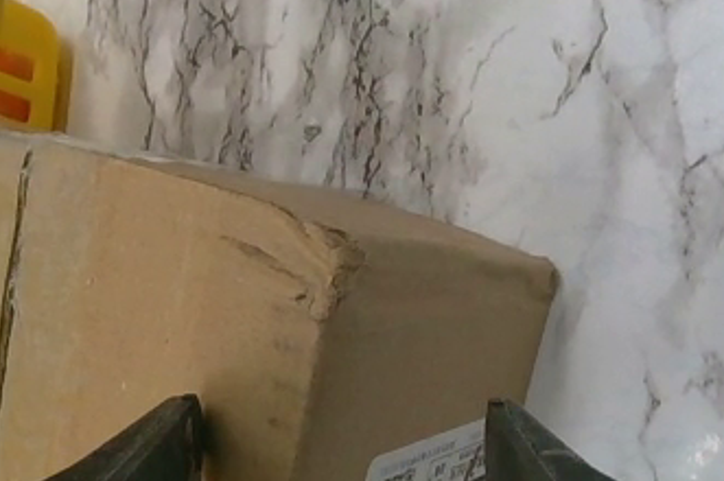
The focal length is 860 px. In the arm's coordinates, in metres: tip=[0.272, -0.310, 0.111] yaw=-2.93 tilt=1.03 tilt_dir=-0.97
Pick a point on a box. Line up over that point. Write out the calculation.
Box: at (18, 291)
Where the gripper would land: (341, 420)
Error right in the picture ≈ -0.073 m
Error up in the picture ≈ 0.024 m
Picture right, in the arm's axes = (cos(yaw), sin(yaw)) = (cos(-2.93), sin(-2.93)) = (-0.978, -0.210)
Picture up, in the arm's axes = (-sin(yaw), cos(yaw)) = (0.210, -0.978)
Move = error right × picture right + error up × picture up = -0.073 × (-0.978, -0.210) + 0.024 × (0.210, -0.978) = (0.076, -0.008) m
Goal = tip + move = (0.272, -0.310) + (0.076, -0.008) = (0.348, -0.318) m
Distance to move = √(0.076² + (-0.008)²) = 0.076 m
Already lined up (within 0.02 m)? 0.076 ≥ 0.02, so no
